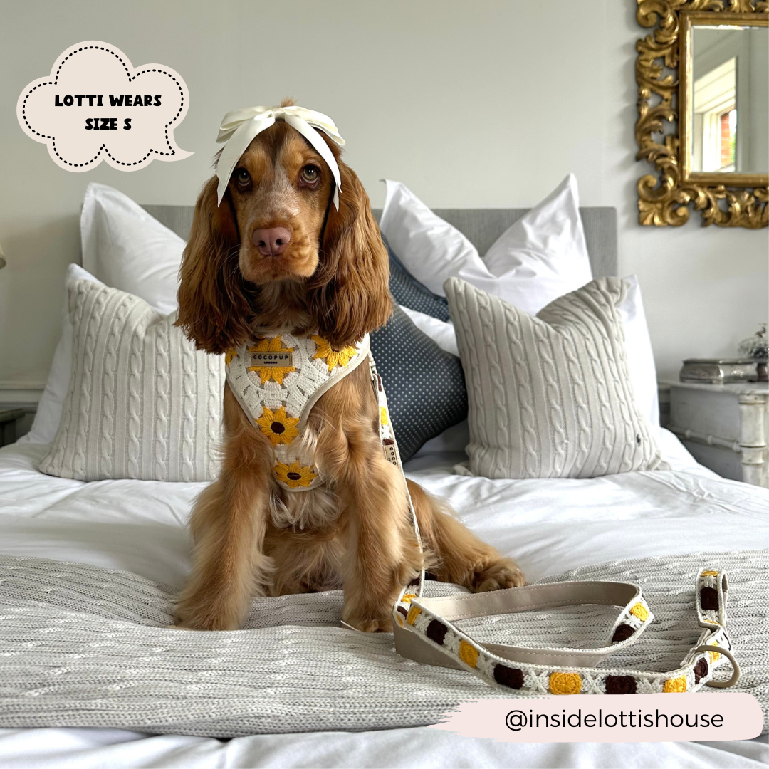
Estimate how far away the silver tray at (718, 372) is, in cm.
250.6
